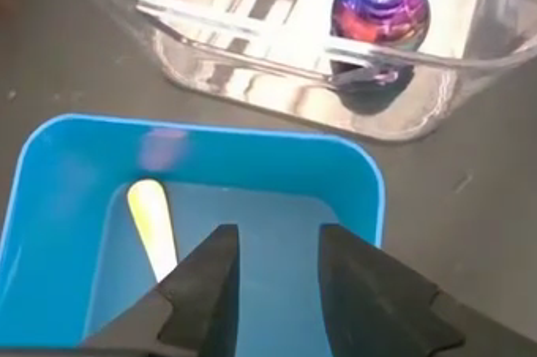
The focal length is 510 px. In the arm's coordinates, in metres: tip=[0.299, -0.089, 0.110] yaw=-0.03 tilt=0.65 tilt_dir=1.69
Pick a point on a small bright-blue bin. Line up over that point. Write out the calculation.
Small bright-blue bin: at (195, 204)
Going straight down, the gripper lands at: (283, 277)
Gap right in the picture ≈ -0.041 m
Gap up in the picture ≈ 0.034 m
Picture right, in the arm's axes = (cos(yaw), sin(yaw)) = (cos(-0.03), sin(-0.03)) = (1.000, -0.030)
Picture up, in the arm's axes = (-sin(yaw), cos(yaw)) = (0.030, 1.000)
Move = gap right × picture right + gap up × picture up = -0.041 × (1.000, -0.030) + 0.034 × (0.030, 1.000) = (-0.040, 0.035) m
Target = tip + move = (0.299, -0.089) + (-0.040, 0.035) = (0.259, -0.054) m
Distance to move = √((-0.040)² + 0.035²) = 0.053 m
Lined up already (within 0.02 m)? 0.053 ≥ 0.02, so no
